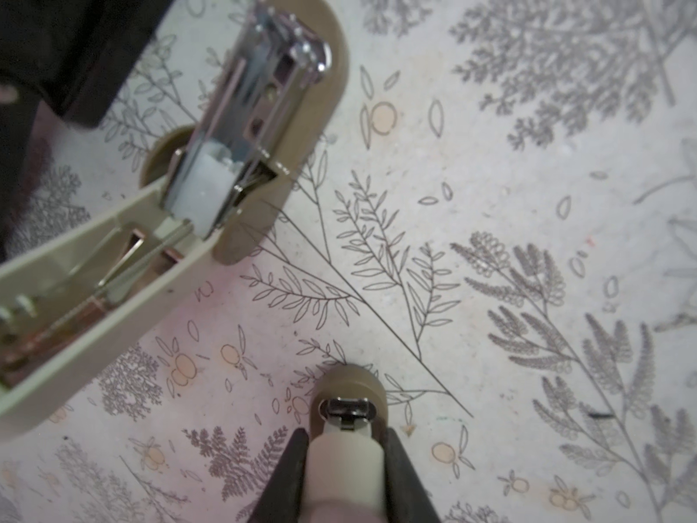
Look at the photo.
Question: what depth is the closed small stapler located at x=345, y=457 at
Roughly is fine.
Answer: Around 0.07 meters

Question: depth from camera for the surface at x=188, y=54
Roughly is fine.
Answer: Around 0.09 meters

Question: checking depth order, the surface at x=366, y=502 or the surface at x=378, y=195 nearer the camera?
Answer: The surface at x=366, y=502

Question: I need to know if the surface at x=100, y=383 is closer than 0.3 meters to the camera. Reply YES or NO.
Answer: YES

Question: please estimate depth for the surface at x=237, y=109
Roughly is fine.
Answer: Around 0.07 meters

